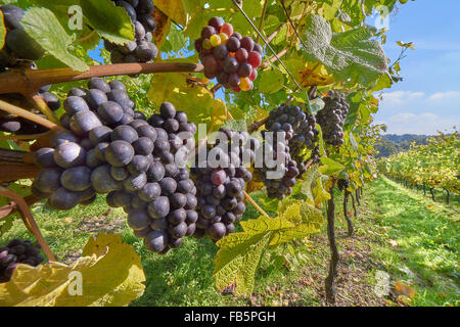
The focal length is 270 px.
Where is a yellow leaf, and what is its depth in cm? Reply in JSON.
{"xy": [253, 249], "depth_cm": 27.3}
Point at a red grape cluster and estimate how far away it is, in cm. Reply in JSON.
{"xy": [228, 55], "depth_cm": 23.6}
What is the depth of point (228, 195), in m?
0.247
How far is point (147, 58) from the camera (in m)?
0.221
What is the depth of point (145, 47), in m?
0.217
